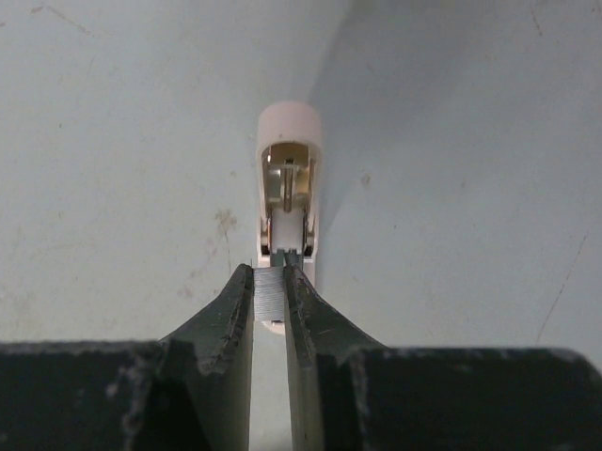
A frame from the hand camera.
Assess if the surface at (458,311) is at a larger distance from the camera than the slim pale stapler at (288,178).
Yes
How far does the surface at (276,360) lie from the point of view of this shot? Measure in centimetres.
20.4 cm
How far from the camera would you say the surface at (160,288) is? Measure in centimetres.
19.8 cm
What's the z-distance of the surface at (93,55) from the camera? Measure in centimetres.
18.8 cm
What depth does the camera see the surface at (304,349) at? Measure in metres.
0.076 m
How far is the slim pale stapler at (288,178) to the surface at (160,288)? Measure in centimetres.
10.0 cm
